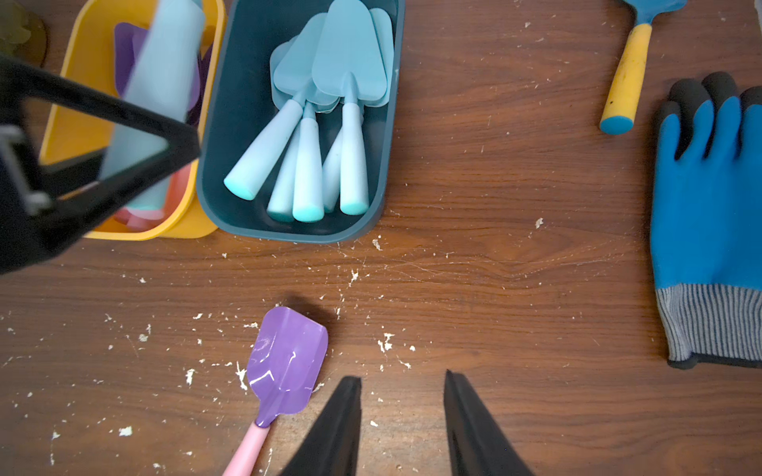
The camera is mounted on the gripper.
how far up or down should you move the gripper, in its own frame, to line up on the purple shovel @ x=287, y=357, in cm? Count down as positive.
11.2

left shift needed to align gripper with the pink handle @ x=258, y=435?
Yes.

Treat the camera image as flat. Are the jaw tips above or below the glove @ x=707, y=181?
Below.

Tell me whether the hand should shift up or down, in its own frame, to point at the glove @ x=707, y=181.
up

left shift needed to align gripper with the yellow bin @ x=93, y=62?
Yes.

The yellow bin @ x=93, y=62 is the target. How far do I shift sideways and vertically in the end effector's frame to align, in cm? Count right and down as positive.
-32.2, -11.8

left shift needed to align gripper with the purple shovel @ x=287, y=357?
Yes.

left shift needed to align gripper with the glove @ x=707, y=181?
No.

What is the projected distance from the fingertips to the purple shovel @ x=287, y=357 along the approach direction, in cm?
11.1

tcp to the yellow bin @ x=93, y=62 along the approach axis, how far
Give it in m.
0.266

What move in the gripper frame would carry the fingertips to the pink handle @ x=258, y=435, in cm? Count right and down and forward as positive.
-12.8, 17.2, 8.2

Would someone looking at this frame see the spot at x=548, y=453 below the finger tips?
Yes.

